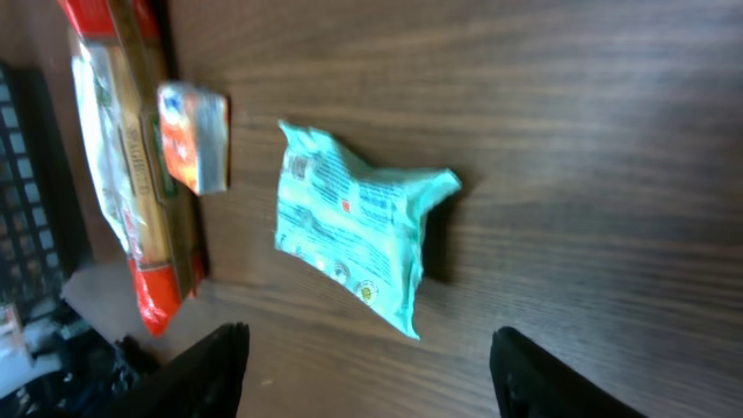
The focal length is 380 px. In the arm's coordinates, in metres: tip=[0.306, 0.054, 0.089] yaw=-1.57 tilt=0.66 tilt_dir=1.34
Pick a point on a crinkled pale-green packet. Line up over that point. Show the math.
Crinkled pale-green packet: pixel (354, 207)
Where the gripper would land: (500, 236)
Offset right in the picture: about -0.059 m
Offset up in the picture: about 0.010 m
Picture right, in the arm's axes = (cos(yaw), sin(yaw)) = (cos(-1.57), sin(-1.57)) = (0.001, -1.000)
Picture up, in the arm's axes = (-sin(yaw), cos(yaw)) = (1.000, 0.001)
Move = offset right * picture right + offset up * picture up = -0.059 * (0.001, -1.000) + 0.010 * (1.000, 0.001) = (0.010, 0.059) m
Target = tip + move = (0.306, 0.054) + (0.010, 0.059) = (0.316, 0.113) m
Length of the move = sqrt(0.010^2 + 0.059^2) = 0.060 m
Lined up before moving (within 0.02 m)? 0.060 >= 0.02, so no
